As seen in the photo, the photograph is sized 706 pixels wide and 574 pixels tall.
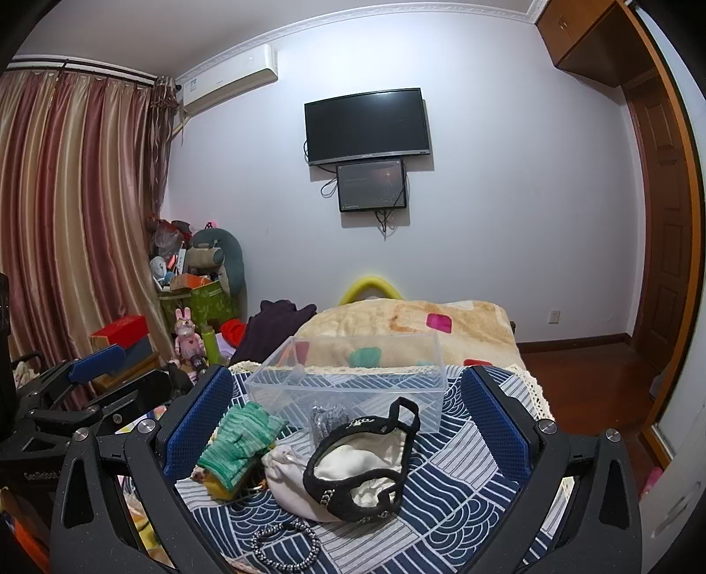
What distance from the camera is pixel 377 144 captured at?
4.543 feet

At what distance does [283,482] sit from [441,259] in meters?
1.527

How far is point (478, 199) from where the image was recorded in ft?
4.577

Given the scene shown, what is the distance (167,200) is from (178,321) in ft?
4.842

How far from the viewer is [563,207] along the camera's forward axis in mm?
1243

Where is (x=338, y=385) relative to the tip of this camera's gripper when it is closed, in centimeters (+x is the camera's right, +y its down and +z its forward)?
(-1.2, 11.5, 30.6)

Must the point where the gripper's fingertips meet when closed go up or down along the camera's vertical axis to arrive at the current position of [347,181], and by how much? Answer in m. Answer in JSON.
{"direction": "up", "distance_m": 0.681}

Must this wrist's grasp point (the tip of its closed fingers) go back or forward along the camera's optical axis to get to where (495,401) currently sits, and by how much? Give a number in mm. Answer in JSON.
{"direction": "back", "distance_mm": 46}

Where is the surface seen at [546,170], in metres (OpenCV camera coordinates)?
(1.238, -0.753, 1.214)

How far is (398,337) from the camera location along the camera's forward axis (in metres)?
0.435

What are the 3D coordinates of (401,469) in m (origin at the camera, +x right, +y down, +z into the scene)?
(0.059, 0.184, 0.239)

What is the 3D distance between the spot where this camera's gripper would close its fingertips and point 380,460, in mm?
175

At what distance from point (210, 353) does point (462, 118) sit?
1838 mm

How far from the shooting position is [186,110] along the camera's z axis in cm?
156.6

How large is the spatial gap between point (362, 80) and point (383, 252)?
1.140 metres

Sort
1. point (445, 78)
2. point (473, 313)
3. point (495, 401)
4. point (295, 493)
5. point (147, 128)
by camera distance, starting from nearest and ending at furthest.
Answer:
point (495, 401), point (295, 493), point (473, 313), point (445, 78), point (147, 128)

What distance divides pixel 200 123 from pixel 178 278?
129.1cm

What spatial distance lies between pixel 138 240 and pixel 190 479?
6.113 ft

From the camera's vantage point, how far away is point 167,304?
155.8cm

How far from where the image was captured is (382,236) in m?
1.600

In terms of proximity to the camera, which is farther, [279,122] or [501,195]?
[279,122]

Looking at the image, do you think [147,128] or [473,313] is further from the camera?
[147,128]

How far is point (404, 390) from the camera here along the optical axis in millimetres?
284

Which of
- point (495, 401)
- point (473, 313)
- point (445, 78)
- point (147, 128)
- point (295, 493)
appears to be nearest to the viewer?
point (495, 401)

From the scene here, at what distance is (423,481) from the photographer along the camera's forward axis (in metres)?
0.225

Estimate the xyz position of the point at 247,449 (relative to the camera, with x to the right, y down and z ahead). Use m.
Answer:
(-0.099, 0.159, 0.232)
